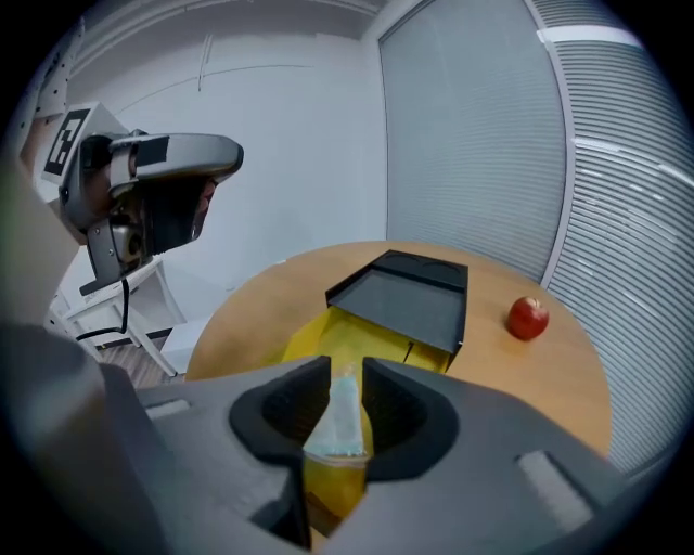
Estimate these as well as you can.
Q1. Depth estimate for pixel (318, 262), please.
[a] 58.5 cm [b] 262.2 cm [c] 123.9 cm [d] 555.0 cm
A1. a

Q2. Which is closer to where the photo was taken from, pixel (373, 130) or pixel (209, 308)?
[a] pixel (373, 130) [b] pixel (209, 308)
A2. a

Q3. quick check: pixel (496, 304) or pixel (420, 189) closer to cam?
[a] pixel (420, 189) [b] pixel (496, 304)
A3. b

Q4. Between pixel (496, 304) and pixel (373, 130), what's the distance?
[a] 143.4 cm [b] 557.3 cm [c] 1098.7 cm [d] 282.7 cm
A4. a

Q5. What's the distance to pixel (256, 246) from the camera position?
[a] 265.4 cm [b] 577.1 cm [c] 1254.6 cm [d] 122.1 cm
A5. d

Q6. Give me the depth of pixel (223, 206).
[a] 101.2 cm [b] 142.8 cm
A6. a

